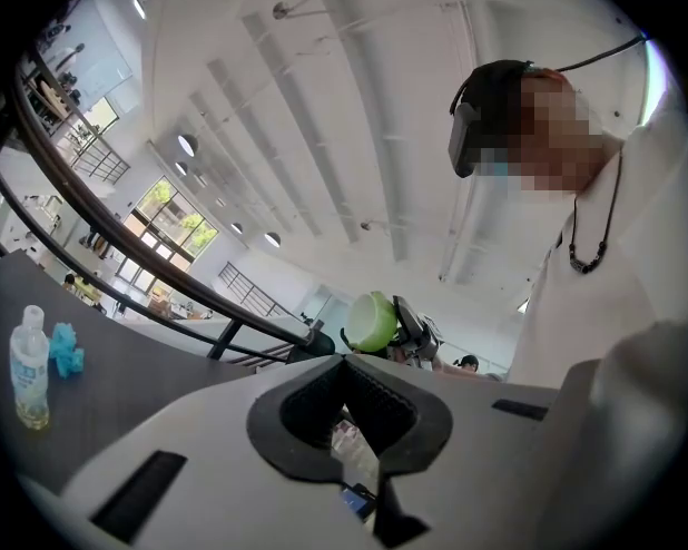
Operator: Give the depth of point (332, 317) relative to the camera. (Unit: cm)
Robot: 542.7 cm
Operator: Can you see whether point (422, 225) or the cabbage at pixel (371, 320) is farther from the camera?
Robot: point (422, 225)
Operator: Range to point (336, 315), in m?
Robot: 5.419 m
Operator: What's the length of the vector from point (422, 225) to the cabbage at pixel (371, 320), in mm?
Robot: 3097 mm
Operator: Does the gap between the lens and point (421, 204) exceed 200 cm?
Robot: yes
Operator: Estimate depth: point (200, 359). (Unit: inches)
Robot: 21.5 in
